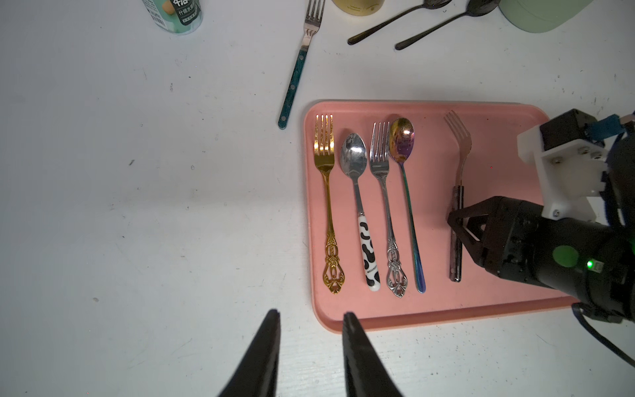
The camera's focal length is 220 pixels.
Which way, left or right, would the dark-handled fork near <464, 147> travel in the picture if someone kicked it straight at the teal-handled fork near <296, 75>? left
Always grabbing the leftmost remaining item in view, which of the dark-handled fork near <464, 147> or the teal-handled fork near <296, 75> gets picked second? the dark-handled fork
